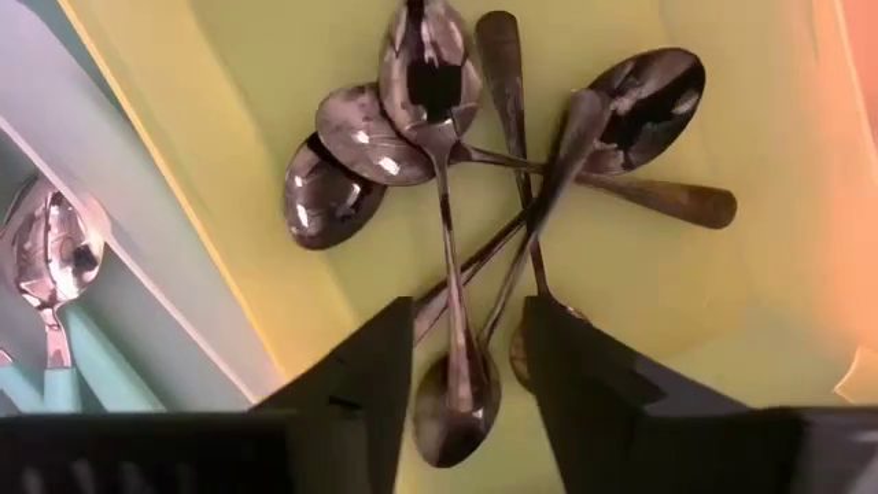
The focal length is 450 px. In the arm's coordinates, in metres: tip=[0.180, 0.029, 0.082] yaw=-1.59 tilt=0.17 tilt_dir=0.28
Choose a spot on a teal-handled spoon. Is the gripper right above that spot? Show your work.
Teal-handled spoon: pixel (56, 275)
Spot straight below the gripper: (471, 253)
Error right in the image ~ -0.169 m
Error up in the image ~ -0.008 m
Image right, in the arm's axes = (cos(yaw), sin(yaw)) = (cos(-1.59), sin(-1.59)) = (-0.019, -1.000)
Image up, in the arm's axes = (-sin(yaw), cos(yaw)) = (1.000, -0.019)
Move = error right * image right + error up * image up = -0.169 * (-0.019, -1.000) + (-0.008) * (1.000, -0.019) = (-0.005, 0.169) m
New position = tip + move = (0.180, 0.029) + (-0.005, 0.169) = (0.175, 0.198) m
Distance to move = sqrt((-0.005)**2 + 0.169**2) = 0.169 m
Lined up (within 0.02 m)? 0.169 >= 0.02, so no
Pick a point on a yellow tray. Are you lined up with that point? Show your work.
Yellow tray: pixel (714, 316)
Spot straight below the gripper: (471, 253)
Error right in the image ~ 0.109 m
Error up in the image ~ -0.028 m
Image right, in the arm's axes = (cos(yaw), sin(yaw)) = (cos(-1.59), sin(-1.59)) = (-0.019, -1.000)
Image up, in the arm's axes = (-sin(yaw), cos(yaw)) = (1.000, -0.019)
Move = error right * image right + error up * image up = 0.109 * (-0.019, -1.000) + (-0.028) * (1.000, -0.019) = (-0.030, -0.108) m
New position = tip + move = (0.180, 0.029) + (-0.030, -0.108) = (0.150, -0.079) m
Distance to move = sqrt((-0.030)**2 + (-0.108)**2) = 0.112 m
Lined up (within 0.02 m)? 0.112 >= 0.02, so no
